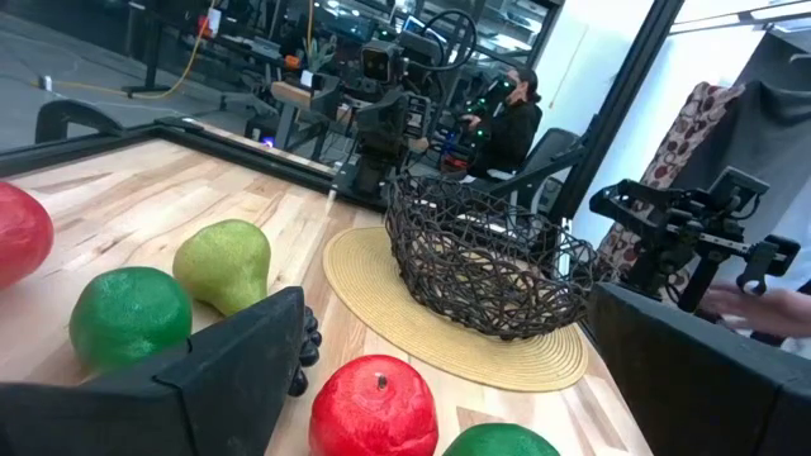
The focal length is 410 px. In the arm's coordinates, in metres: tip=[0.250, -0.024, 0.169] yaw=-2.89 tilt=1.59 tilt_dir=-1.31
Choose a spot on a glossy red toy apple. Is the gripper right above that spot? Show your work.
Glossy red toy apple: pixel (27, 227)
Spot straight below the gripper: below the picture
Offset right in the picture ≈ -0.246 m
Offset up in the picture ≈ 0.169 m
Picture right, in the arm's axes = (cos(yaw), sin(yaw)) = (cos(-2.89), sin(-2.89)) = (-0.969, -0.249)
Picture up, in the arm's axes = (-sin(yaw), cos(yaw)) = (0.249, -0.969)
Move = offset right · picture right + offset up · picture up = -0.246 · (-0.969, -0.249) + 0.169 · (0.249, -0.969) = (0.280, -0.103) m
Goal = tip + move = (0.250, -0.024) + (0.280, -0.103) = (0.530, -0.127) m
Distance to move = √(0.280² + (-0.103)²) = 0.298 m
Lined up (within 0.02 m)? 0.298 ≥ 0.02, so no
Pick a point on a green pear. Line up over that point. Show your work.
Green pear: pixel (221, 266)
Spot straight below the gripper: below the picture
Offset right in the picture ≈ -0.124 m
Offset up in the picture ≈ 0.208 m
Picture right, in the arm's axes = (cos(yaw), sin(yaw)) = (cos(-2.89), sin(-2.89)) = (-0.969, -0.249)
Picture up, in the arm's axes = (-sin(yaw), cos(yaw)) = (0.249, -0.969)
Move = offset right · picture right + offset up · picture up = -0.124 · (-0.969, -0.249) + 0.208 · (0.249, -0.969) = (0.172, -0.171) m
Goal = tip + move = (0.250, -0.024) + (0.172, -0.171) = (0.422, -0.195) m
Distance to move = √(0.172² + (-0.171)²) = 0.243 m
Lined up before moving (within 0.02 m)? 0.243 ≥ 0.02, so no
